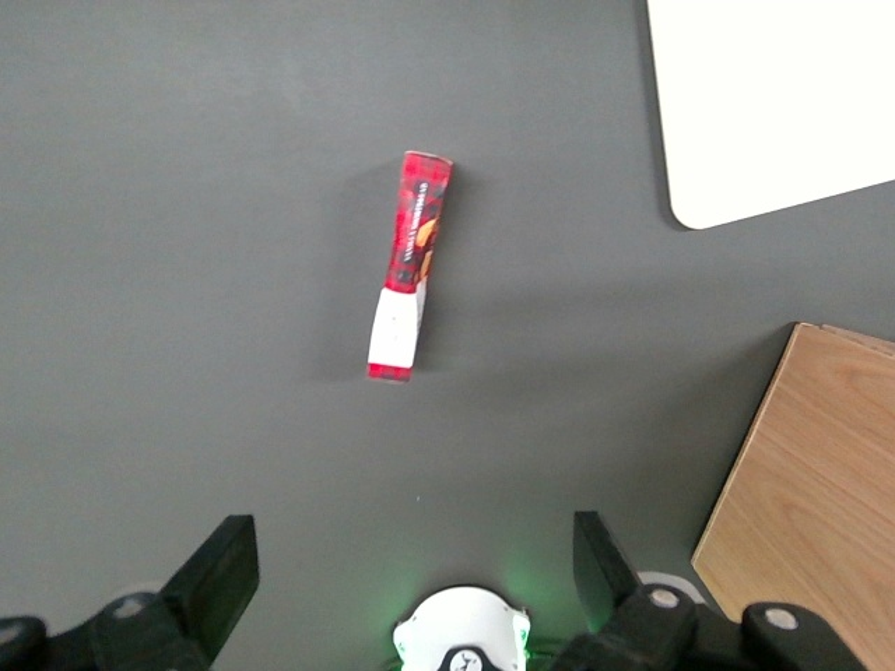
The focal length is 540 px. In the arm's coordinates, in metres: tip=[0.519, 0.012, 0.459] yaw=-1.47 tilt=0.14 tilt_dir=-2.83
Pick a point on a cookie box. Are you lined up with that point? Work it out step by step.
Cookie box: at (409, 267)
Spot straight below the gripper: (424, 283)
Error right in the image ≈ -0.013 m
Error up in the image ≈ 0.019 m
Image right, in the arm's axes = (cos(yaw), sin(yaw)) = (cos(-1.47), sin(-1.47)) = (0.101, -0.995)
Image up, in the arm's axes = (-sin(yaw), cos(yaw)) = (0.995, 0.101)
Move = error right * image right + error up * image up = -0.013 * (0.101, -0.995) + 0.019 * (0.995, 0.101) = (0.018, 0.015) m
Goal = tip + move = (0.519, 0.012) + (0.018, 0.015) = (0.537, 0.027) m
Length of the move = sqrt(0.018^2 + 0.015^2) = 0.023 m
Lined up (within 0.02 m)? 0.023 >= 0.02, so no
